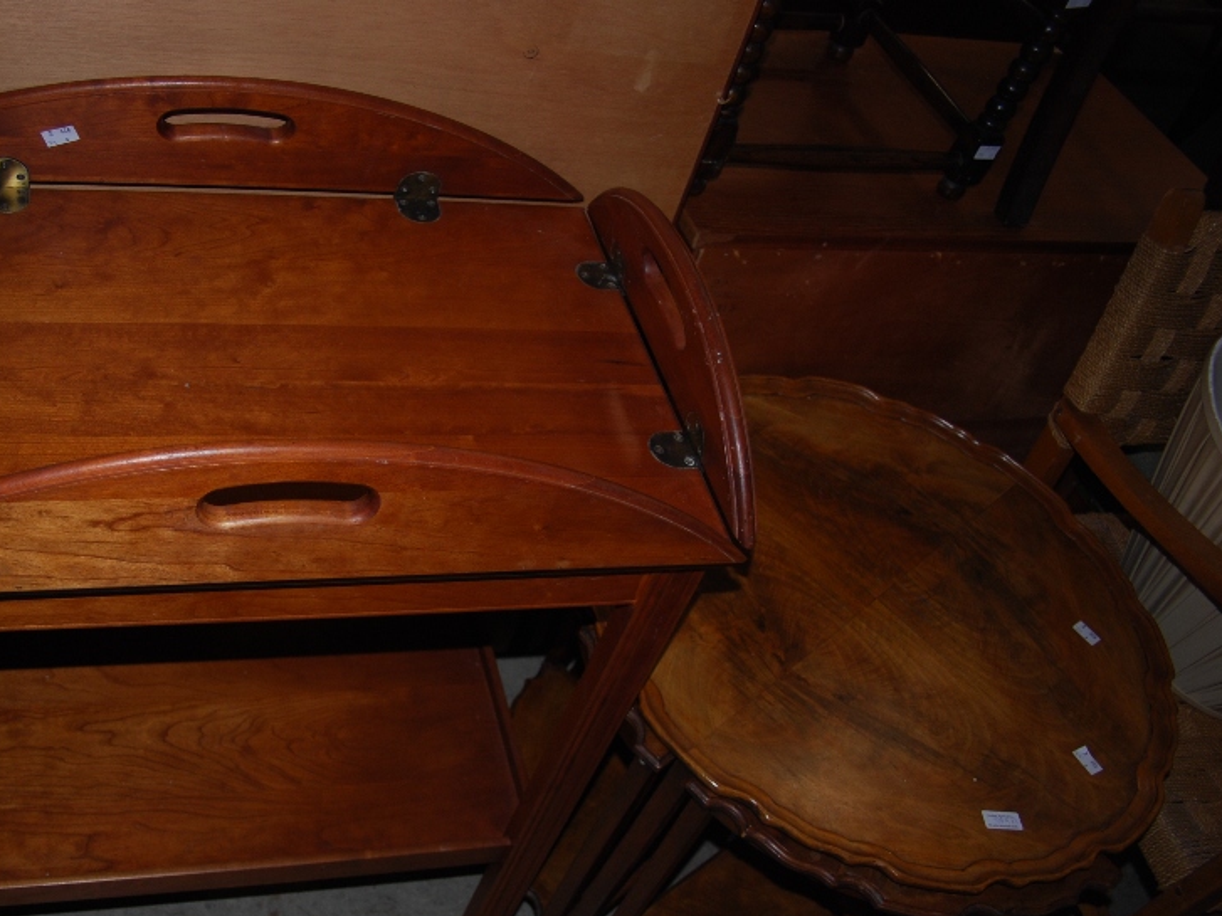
Along the viewing direction, how far away is the oval handle cutout @ 288,505 (metres)? Answer in a sentence.

From where the picture was taken, the oval handle cutout @ 288,505 is about 1.2 m away.

how far is the wooden tray top @ 212,365 from the round occasional table @ 879,731 in real life
Report lengths in metres. Answer in a sentence.

The distance of the round occasional table @ 879,731 from the wooden tray top @ 212,365 is about 0.6 m.

